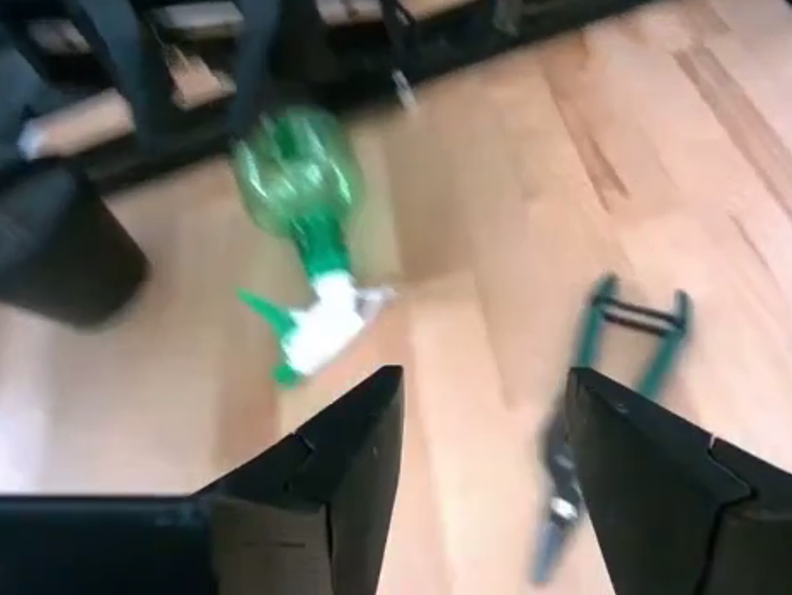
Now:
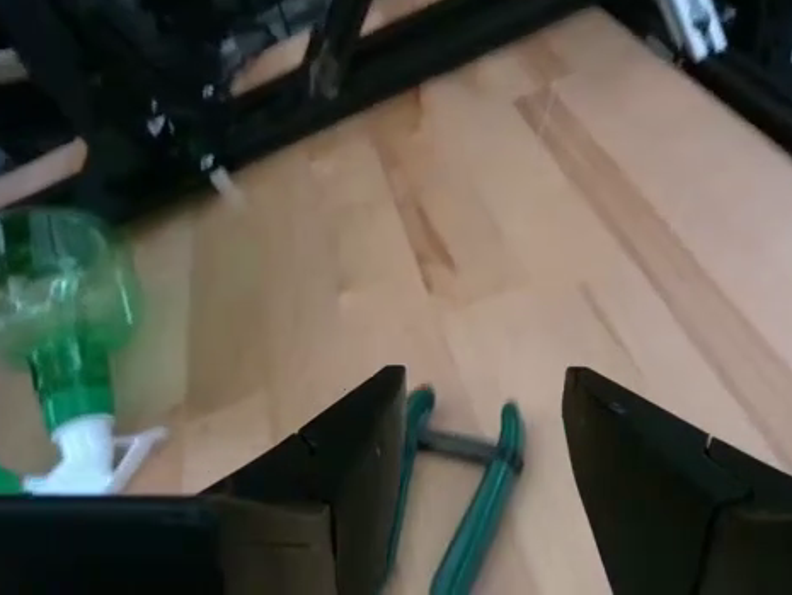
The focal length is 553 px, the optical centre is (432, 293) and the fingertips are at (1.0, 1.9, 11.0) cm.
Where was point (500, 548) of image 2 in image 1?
[669, 400]
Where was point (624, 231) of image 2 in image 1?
[770, 176]
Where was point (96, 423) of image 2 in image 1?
[345, 278]
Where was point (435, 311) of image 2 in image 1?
[610, 223]
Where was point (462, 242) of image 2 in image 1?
[631, 172]
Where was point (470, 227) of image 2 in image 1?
[637, 160]
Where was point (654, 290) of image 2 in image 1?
out of view
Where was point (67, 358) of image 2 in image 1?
[321, 228]
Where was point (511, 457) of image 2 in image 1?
[686, 330]
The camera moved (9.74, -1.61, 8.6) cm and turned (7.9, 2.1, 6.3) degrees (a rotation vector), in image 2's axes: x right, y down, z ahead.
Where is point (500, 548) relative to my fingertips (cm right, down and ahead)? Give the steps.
Same point in image 1: (669, 400)
Lens distortion: small
With the camera's turn undone = (669, 400) rotated by (-7.9, -2.1, -6.3) degrees = (668, 453)
Shift in x = 668 − 500 = 168 px
Pixels from centre = 668 − 432 = 236 px
Depth = (focal length × move right − pixels from centre × move ahead) / shift = (553 × 9.74 − 236 × 8.6) / 168 = (5386.22 − 2029.6) / 168 = 3356.62 / 168 = 20.0 cm
Right of the camera = (x − centre x) × depth / focal length = (500 − 432) × 20.0 / 553 = 2.5 cm
Down from the camera = (y − centre y) × depth / focal length = (548 − 293) × 20.0 / 553 = 9.2 cm
Offset = (right, down, depth) − fingertips = (2.5, 9.2, 20.0) − (1.0, 1.9, 11.0) = (1.5, 7.3, 9.0) cm
Would closing now pinch that exact spot? no
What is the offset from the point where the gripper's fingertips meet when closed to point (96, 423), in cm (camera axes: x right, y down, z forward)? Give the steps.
Same point in image 1: (345, 278)
Lens distortion: small
With the camera's turn undone = (345, 278) rotated by (-7.9, -2.1, -6.3) degrees = (327, 365)
Shift in x = 327 − 96 = 231 px
Pixels from centre = 327 − 432 = -105 px
Depth = (focal length × move right − pixels from centre × move ahead) / shift = (553 × 9.74 − (-105) × 8.6) / 231 = (5386.22 − (-903)) / 231 = 6289.22 / 231 = 27.2 cm
Right of the camera ≈ -16.7 cm
Down from the camera ≈ 6.5 cm
Offset = (right, down, depth) − fingertips = (-16.7, 6.5, 27.2) − (1.0, 1.9, 11.0) = (-17.7, 4.6, 16.2) cm
Would closing now pinch that exact spot? no
